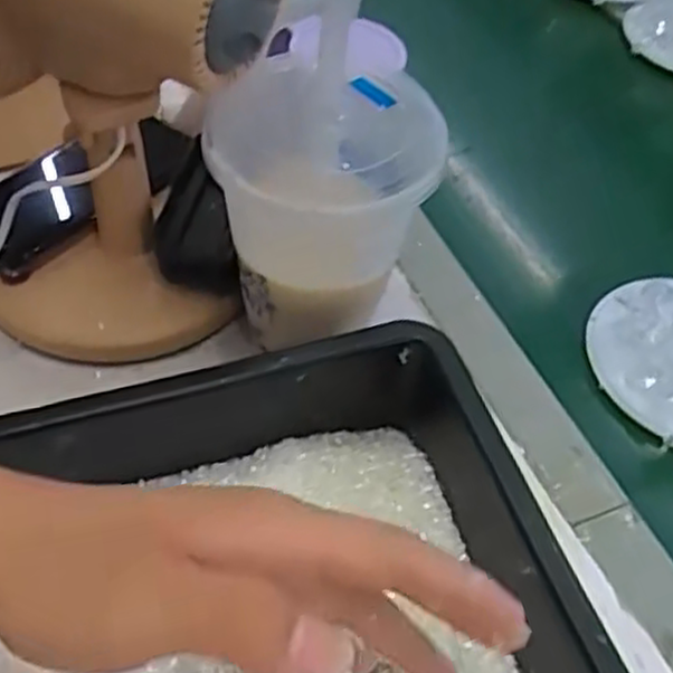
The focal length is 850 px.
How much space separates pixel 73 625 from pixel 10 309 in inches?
12.96

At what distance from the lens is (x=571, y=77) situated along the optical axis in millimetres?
869

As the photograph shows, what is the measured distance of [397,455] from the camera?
1.490ft

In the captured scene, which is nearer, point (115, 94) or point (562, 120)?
point (115, 94)

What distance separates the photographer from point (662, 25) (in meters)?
0.753

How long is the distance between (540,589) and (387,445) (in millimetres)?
107

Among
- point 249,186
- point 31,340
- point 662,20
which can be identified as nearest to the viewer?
point 249,186

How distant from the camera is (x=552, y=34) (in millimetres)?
852

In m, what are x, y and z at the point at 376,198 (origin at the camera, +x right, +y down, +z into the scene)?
(0.017, -0.061, 0.376)

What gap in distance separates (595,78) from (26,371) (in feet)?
2.028

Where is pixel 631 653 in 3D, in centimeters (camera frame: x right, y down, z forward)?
(14.2, 15.3, 42.7)

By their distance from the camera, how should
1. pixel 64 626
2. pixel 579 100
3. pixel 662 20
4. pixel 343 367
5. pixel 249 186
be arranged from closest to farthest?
pixel 64 626 < pixel 249 186 < pixel 343 367 < pixel 662 20 < pixel 579 100

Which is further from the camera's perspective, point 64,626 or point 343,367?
point 343,367

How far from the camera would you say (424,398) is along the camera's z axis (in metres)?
0.459

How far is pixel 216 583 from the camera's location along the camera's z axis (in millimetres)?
219

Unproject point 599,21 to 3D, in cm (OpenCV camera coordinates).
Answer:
(25.0, -29.9, 80.5)

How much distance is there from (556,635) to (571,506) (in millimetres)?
97

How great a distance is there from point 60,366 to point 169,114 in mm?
209

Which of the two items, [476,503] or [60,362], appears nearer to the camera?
[476,503]

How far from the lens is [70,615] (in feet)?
0.700

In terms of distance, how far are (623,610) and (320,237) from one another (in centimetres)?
24.2

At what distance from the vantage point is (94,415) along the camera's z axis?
38.2 cm

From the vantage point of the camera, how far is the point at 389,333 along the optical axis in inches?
16.52
